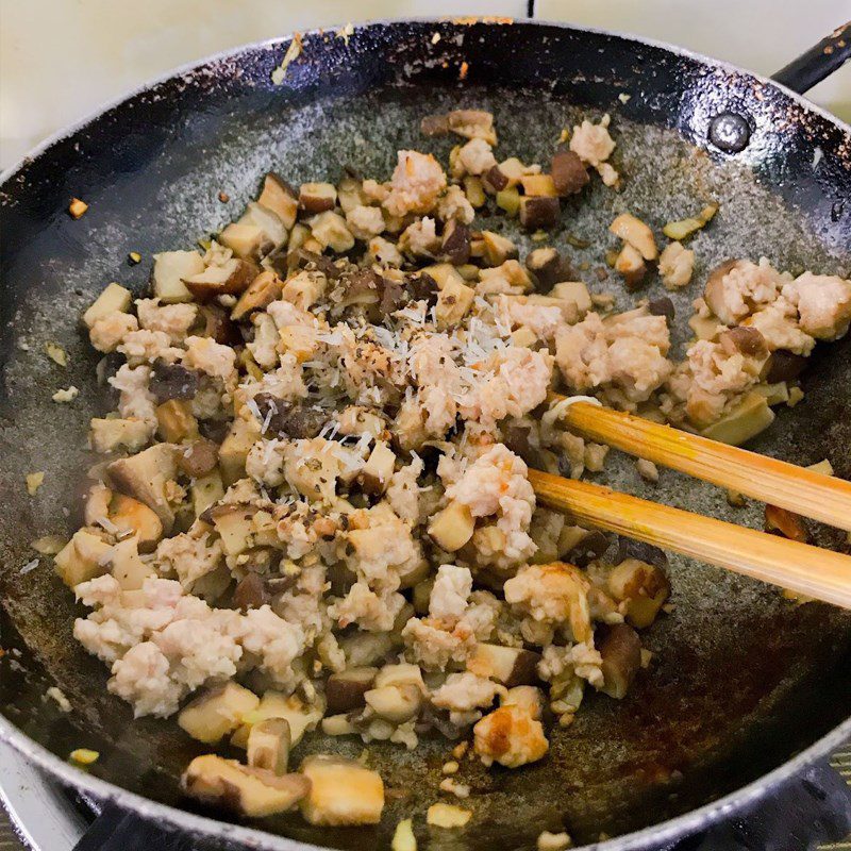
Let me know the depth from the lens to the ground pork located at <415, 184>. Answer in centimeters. Roughly 42.3 cm.
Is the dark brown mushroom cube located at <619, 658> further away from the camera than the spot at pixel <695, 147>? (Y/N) N.
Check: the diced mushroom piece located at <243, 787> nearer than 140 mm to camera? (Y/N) N.
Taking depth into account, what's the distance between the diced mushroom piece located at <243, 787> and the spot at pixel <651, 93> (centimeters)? Roughly 24.8 cm.
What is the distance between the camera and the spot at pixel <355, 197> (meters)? Roughly 0.437 m.
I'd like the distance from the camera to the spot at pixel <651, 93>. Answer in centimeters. Roughly 42.1 cm.
